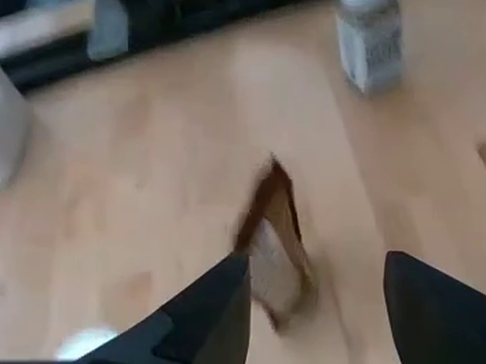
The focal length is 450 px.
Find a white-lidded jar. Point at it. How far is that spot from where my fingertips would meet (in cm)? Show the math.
Where the fingertips would meet: at (316, 278), depth: about 11.0 cm
White-lidded jar: at (371, 25), depth: about 35.6 cm
Ahead = object depth - fingertip depth = 35.6 - 11.0 = 24.6 cm
Right of the fingertips: about 6.7 cm
Down from the fingertips: about -15.9 cm
Total distance = sqrt(ahead^2 + right^2 + down^2) = sqrt(24.6^2 + 6.7^2 + (-15.9)^2) = 30.0 cm
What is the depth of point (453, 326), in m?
0.071
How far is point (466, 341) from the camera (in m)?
0.068
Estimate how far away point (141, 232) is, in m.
0.393
